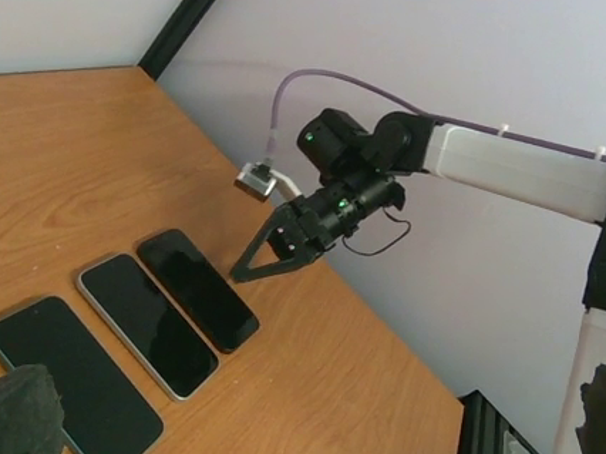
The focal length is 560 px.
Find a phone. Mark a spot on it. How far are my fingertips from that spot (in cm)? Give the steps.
Where the fingertips would meet: pixel (317, 400), depth ≈ 9.5 cm
Phone: pixel (169, 255), depth ≈ 59.1 cm
Ahead = object depth - fingertip depth = 59.1 - 9.5 = 49.6 cm
Right of the fingertips ≈ -15.0 cm
Down from the fingertips ≈ 2.8 cm
Total distance = √(ahead² + right² + down²) = √(49.6² + (-15.0)² + 2.8²) = 51.9 cm
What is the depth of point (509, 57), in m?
0.727
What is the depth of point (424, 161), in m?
0.568
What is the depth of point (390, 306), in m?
0.866
